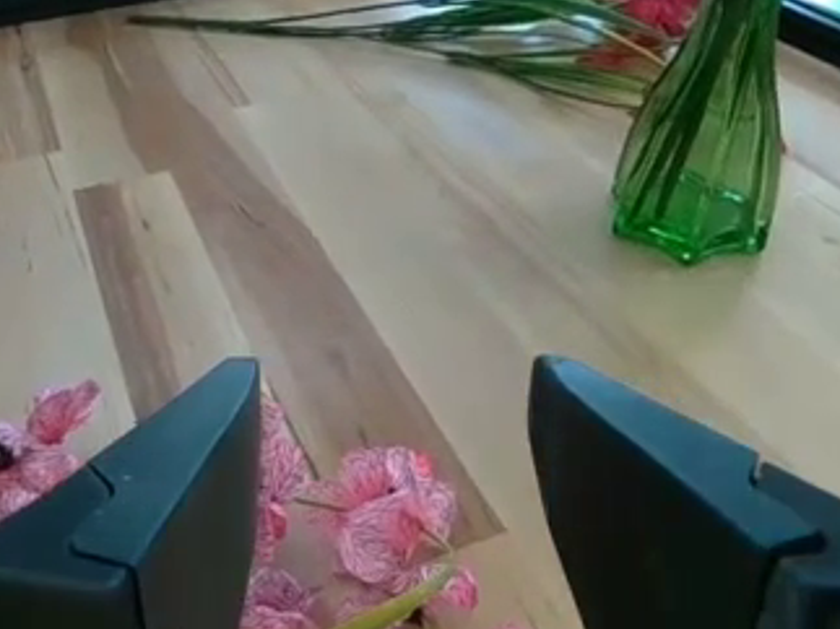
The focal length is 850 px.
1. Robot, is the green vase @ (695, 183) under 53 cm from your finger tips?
Yes.
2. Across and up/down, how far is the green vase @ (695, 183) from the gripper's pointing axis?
Right 12.5 cm, down 3.1 cm.
